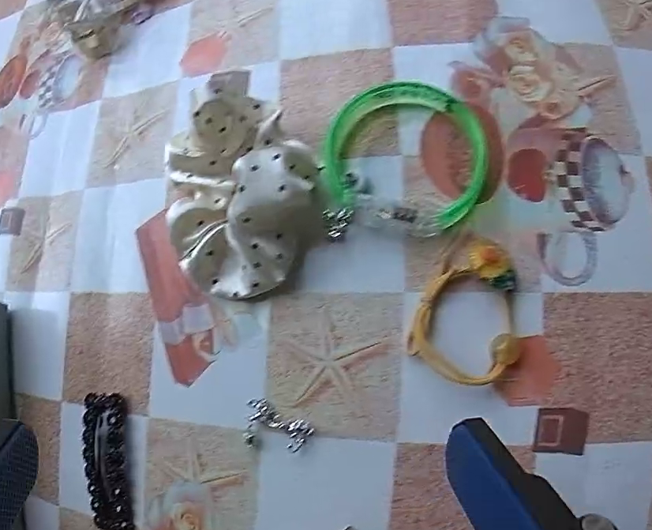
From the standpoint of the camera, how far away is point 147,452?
22.8cm

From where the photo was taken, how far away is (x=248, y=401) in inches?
8.77

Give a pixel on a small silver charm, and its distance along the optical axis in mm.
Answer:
(276,422), 216 mm

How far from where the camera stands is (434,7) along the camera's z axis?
245mm

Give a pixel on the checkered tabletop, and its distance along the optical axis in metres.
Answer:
(648, 220), 0.196 metres

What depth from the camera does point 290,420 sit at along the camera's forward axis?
0.710ft

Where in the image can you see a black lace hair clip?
(110,462)

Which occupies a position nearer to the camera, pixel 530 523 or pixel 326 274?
pixel 530 523

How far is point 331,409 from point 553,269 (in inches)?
4.70

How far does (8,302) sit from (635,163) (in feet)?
1.240

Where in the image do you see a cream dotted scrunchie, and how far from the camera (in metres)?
(245, 205), 0.203 metres

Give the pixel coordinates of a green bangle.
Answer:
(402, 154)

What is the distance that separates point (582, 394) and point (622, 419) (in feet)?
0.082

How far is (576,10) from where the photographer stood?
0.735ft

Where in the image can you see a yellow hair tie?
[471,319]

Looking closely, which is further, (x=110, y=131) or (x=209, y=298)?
(x=110, y=131)

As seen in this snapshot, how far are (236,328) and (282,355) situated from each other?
27 millimetres

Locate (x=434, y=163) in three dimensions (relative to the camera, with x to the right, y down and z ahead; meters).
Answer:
(0.053, -0.049, 0.227)

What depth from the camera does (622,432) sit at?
0.180 metres

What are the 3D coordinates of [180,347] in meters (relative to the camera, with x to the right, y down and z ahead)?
(-0.074, 0.042, 0.237)

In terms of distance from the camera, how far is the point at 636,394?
0.597 ft

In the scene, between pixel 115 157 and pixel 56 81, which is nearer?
pixel 115 157

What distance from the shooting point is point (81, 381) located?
24.6 cm
